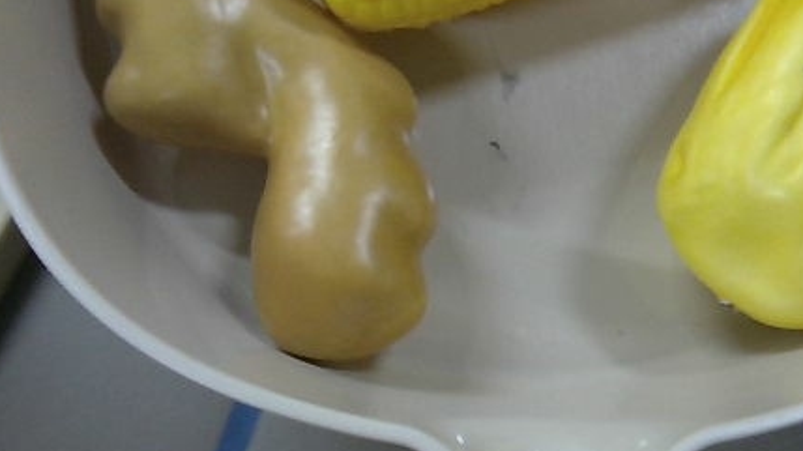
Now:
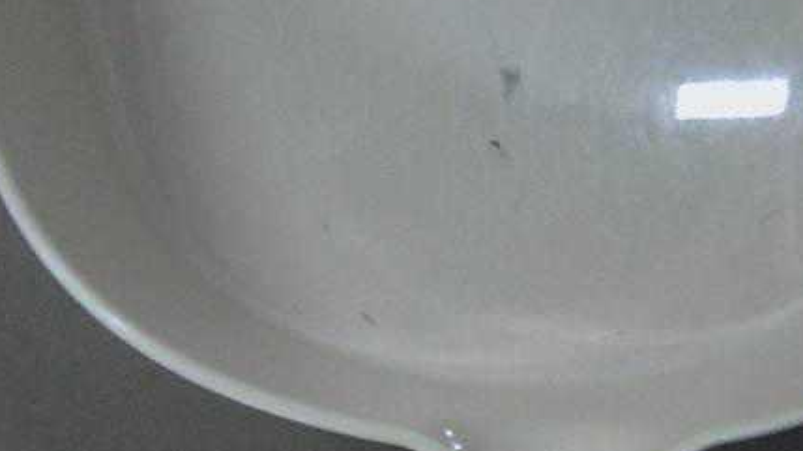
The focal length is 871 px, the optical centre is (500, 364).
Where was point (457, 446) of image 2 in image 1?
moved
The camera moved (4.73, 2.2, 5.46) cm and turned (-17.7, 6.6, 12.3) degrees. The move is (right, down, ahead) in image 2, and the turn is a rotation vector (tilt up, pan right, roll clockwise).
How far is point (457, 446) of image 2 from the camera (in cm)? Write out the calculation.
In image 1: it moved, so can't triangulate
Depth ≈ 15.3 cm
